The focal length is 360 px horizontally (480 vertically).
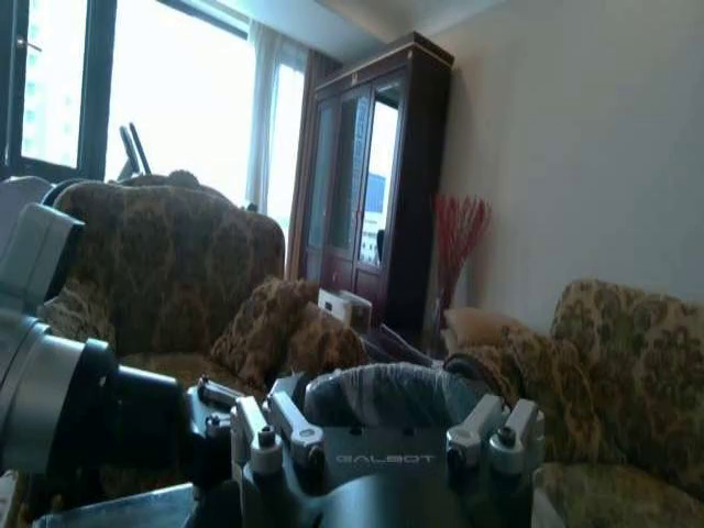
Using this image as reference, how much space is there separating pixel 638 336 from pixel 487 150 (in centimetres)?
137.8

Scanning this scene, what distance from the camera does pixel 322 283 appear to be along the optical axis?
3.54 metres

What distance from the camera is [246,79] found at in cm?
389.5

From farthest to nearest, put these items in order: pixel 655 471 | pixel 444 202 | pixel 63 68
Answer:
pixel 63 68 → pixel 444 202 → pixel 655 471

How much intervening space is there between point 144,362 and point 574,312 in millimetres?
1888

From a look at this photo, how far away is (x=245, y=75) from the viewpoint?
389.5 cm

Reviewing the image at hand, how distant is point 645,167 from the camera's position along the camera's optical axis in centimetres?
176.5

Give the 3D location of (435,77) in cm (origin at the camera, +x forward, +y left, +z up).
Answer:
(274.4, -60.4, 111.1)

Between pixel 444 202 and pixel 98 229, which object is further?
pixel 444 202

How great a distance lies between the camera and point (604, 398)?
4.939 ft

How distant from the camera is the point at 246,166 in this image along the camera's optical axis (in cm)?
389.6

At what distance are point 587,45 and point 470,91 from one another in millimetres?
821

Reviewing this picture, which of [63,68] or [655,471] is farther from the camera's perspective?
[63,68]

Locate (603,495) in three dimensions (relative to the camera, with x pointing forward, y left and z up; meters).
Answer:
(1.111, -0.772, -0.528)

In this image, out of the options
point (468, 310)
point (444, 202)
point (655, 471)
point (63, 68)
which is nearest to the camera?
point (655, 471)

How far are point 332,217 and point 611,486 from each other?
2727mm

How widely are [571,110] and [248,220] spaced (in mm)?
1895

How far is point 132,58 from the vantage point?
3368 mm

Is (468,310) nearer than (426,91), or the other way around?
(468,310)

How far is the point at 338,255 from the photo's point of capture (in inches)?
131.68

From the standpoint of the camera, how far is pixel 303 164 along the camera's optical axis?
4.03 m

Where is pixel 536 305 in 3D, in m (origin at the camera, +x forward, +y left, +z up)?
(2.158, -1.086, -0.157)

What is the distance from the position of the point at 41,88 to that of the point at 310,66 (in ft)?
8.08
